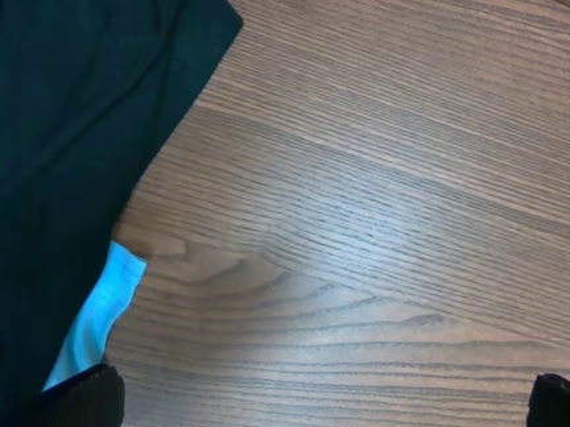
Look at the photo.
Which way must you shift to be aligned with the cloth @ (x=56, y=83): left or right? For the cloth @ (x=56, y=83), it's left.
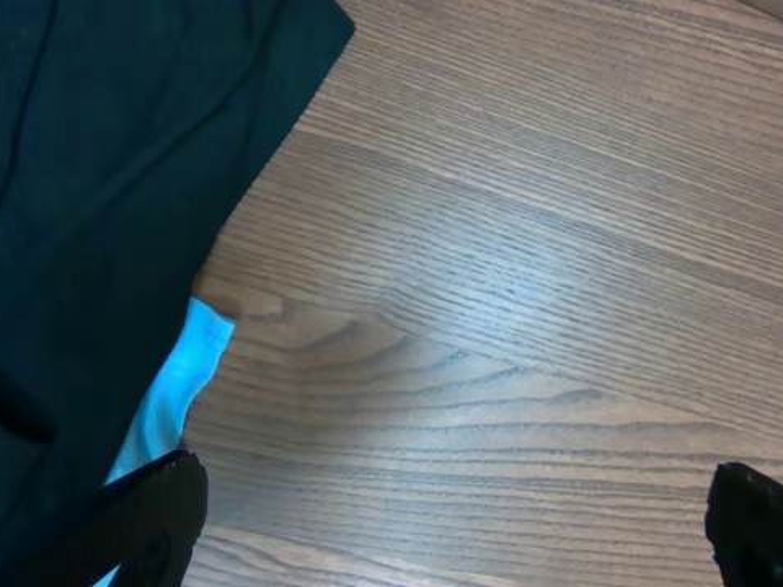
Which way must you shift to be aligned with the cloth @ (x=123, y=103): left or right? For the cloth @ (x=123, y=103), it's left.
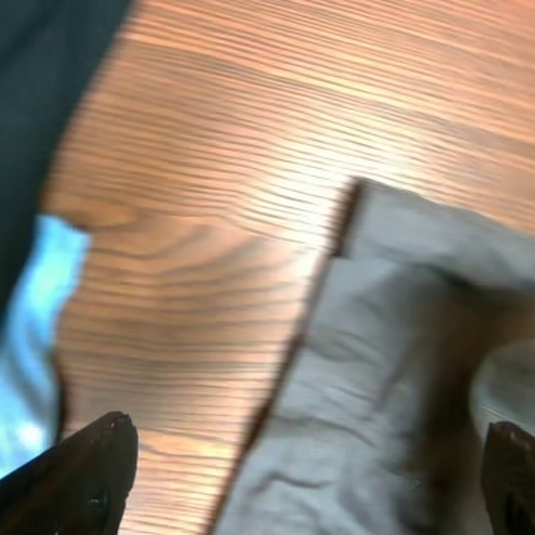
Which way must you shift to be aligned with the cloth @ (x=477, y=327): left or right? For the cloth @ (x=477, y=327), it's right.
